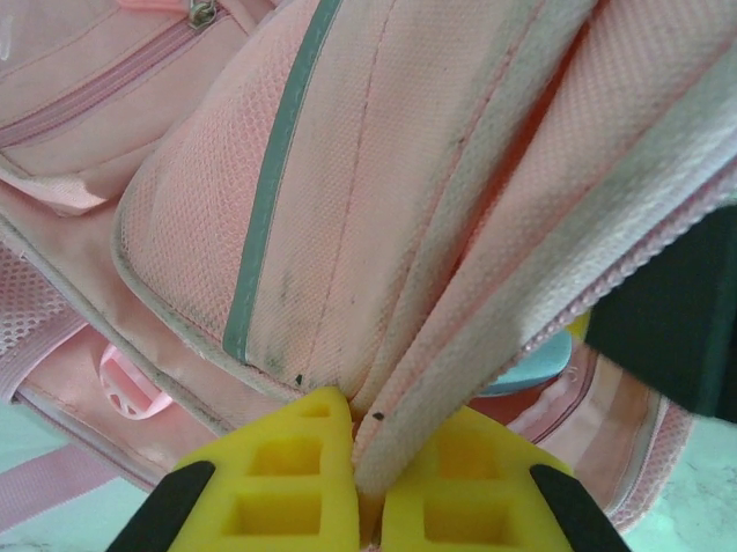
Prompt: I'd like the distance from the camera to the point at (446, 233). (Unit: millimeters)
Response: I'd estimate 69 millimeters.

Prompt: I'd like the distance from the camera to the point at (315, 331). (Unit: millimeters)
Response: I'd estimate 99 millimeters.

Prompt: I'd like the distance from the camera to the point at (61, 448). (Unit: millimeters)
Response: I'd estimate 204 millimeters.

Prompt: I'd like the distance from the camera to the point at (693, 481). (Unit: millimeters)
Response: I'd estimate 305 millimeters.

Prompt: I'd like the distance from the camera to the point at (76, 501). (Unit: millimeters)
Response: I'd estimate 201 millimeters.

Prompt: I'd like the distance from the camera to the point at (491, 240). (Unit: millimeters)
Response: I'd estimate 60 millimeters.

